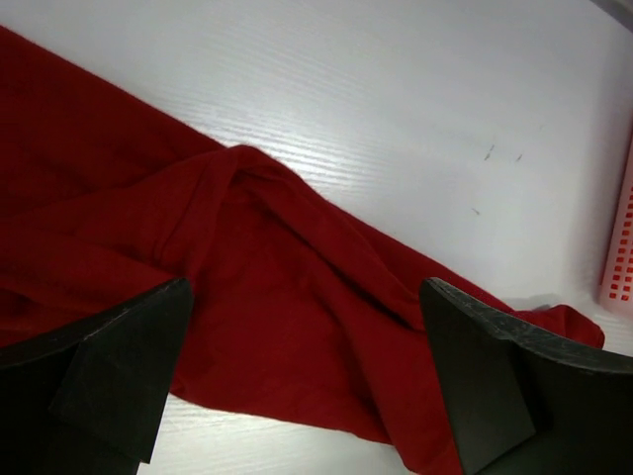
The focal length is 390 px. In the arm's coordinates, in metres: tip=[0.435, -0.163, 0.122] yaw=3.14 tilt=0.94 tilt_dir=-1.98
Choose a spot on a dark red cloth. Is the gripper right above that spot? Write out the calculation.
Dark red cloth: pixel (122, 200)
Going straight down, the gripper lands at: (234, 263)
Gap right in the picture ≈ -0.061 m
Gap up in the picture ≈ 0.036 m
Picture right, in the arm's axes = (cos(yaw), sin(yaw)) = (cos(3.14), sin(3.14)) = (-1.000, 0.002)
Picture up, in the arm's axes = (-sin(yaw), cos(yaw)) = (-0.002, -1.000)
Move = gap right × picture right + gap up × picture up = -0.061 × (-1.000, 0.002) + 0.036 × (-0.002, -1.000) = (0.061, -0.036) m
Goal = tip + move = (0.435, -0.163) + (0.061, -0.036) = (0.496, -0.199) m
Distance to move = √(0.061² + (-0.036)²) = 0.071 m
Lined up (within 0.02 m)? 0.071 ≥ 0.02, so no
